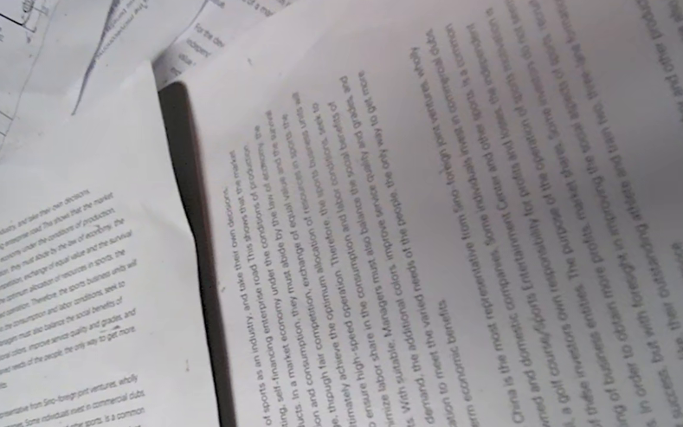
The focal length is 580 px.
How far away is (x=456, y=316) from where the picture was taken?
187 millimetres

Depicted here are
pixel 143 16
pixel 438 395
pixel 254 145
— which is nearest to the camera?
pixel 438 395

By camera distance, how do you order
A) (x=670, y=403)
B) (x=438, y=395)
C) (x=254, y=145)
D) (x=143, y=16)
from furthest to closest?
(x=143, y=16) > (x=254, y=145) > (x=438, y=395) > (x=670, y=403)

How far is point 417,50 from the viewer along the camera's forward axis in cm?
21.4

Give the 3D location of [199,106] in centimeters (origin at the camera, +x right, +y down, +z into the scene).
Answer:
(-6.1, -4.0, 24.6)

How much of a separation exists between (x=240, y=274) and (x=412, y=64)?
9.3 cm

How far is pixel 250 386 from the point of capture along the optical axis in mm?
208

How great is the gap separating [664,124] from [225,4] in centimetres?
16.8

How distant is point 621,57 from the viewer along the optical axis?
18.9 cm

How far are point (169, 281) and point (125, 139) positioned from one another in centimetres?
6.6

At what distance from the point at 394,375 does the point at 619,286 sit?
0.070m

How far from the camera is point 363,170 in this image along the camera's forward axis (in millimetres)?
212

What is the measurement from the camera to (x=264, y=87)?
0.236 metres

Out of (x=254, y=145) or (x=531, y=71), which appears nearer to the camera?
(x=531, y=71)

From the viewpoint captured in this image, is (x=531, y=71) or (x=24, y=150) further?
(x=24, y=150)

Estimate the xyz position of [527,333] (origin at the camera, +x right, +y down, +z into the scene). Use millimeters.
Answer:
(54, 35, 179)

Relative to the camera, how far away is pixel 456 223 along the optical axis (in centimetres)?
19.5

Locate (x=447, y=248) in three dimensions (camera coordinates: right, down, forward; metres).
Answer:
(0.033, 0.012, 0.194)

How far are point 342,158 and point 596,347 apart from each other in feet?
0.331

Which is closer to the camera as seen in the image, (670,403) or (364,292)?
(670,403)

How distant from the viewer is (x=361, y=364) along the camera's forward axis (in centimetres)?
19.5

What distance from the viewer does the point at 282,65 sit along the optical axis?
23.5 cm

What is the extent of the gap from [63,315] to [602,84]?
8.84 inches
